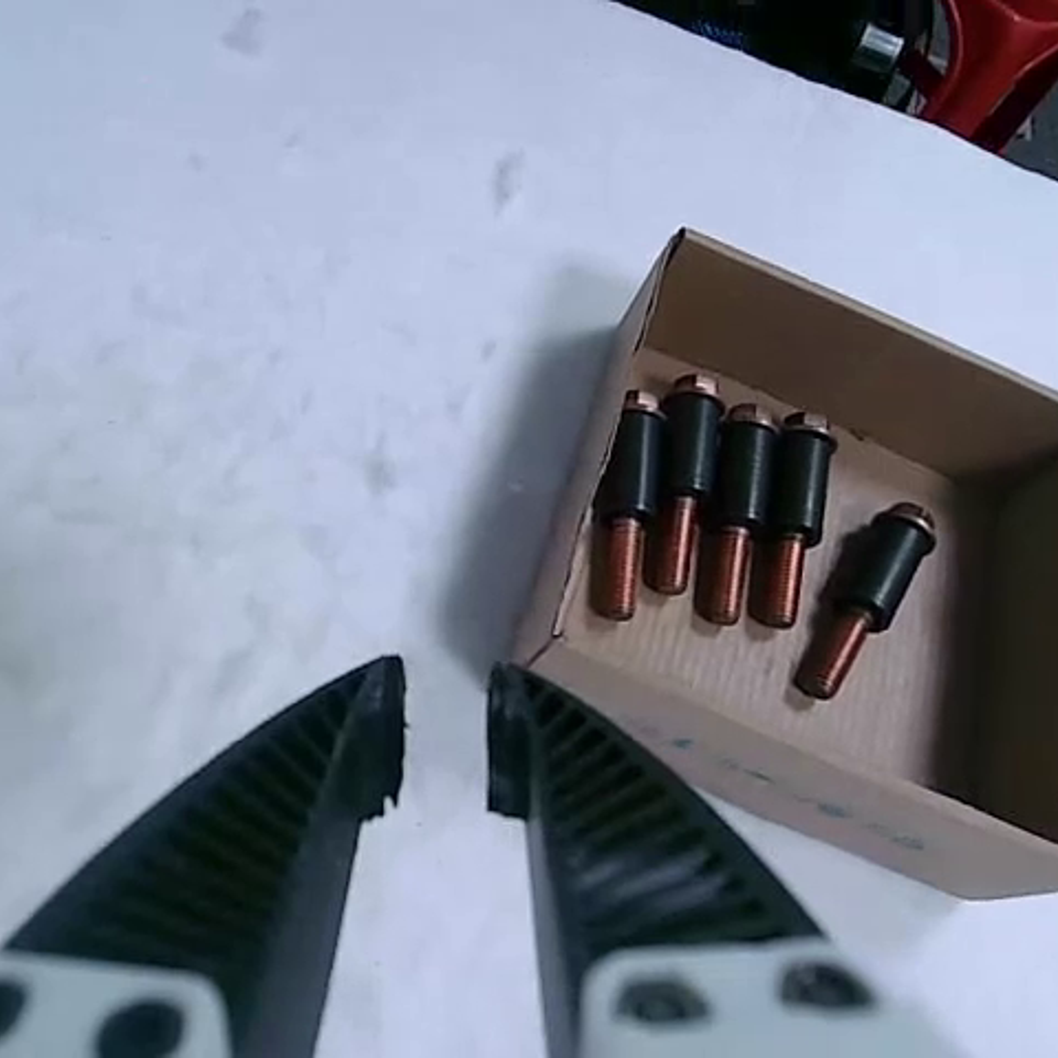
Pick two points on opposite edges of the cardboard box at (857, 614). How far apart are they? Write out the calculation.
True span ≈ 14.3 cm
Edges: (770, 819), (969, 355)
Apparent span = √((969 − 770)² + (819 − 355)²) = 505 px
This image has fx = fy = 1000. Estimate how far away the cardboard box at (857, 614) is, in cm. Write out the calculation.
Depth = focal length × true span ÷ apparent span = 1000 × 14.3 ÷ 505 = 28.3 cm
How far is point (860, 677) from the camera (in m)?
0.290
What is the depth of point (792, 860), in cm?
26.5
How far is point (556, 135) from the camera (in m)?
0.375
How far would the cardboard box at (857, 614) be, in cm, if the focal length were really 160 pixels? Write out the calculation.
Depth = focal length × true span ÷ apparent span = 160 × 14.3 ÷ 505 = 4.5 cm
